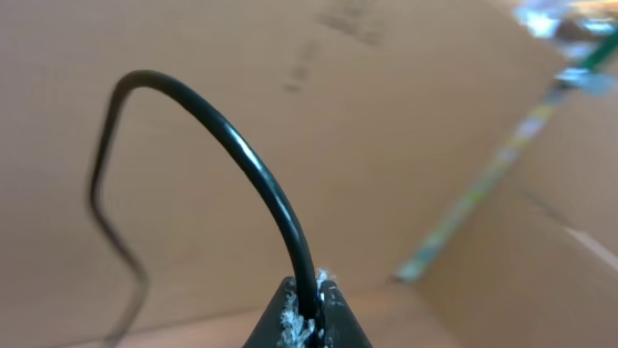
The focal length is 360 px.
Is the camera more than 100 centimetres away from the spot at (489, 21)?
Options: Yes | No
No
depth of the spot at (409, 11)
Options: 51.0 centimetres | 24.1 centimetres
51.0 centimetres
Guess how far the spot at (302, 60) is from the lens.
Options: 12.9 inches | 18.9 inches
18.9 inches
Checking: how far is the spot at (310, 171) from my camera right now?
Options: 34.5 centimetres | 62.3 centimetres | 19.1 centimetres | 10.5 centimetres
62.3 centimetres
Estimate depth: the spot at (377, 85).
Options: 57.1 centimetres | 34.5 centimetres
57.1 centimetres
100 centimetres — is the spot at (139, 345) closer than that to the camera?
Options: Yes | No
Yes
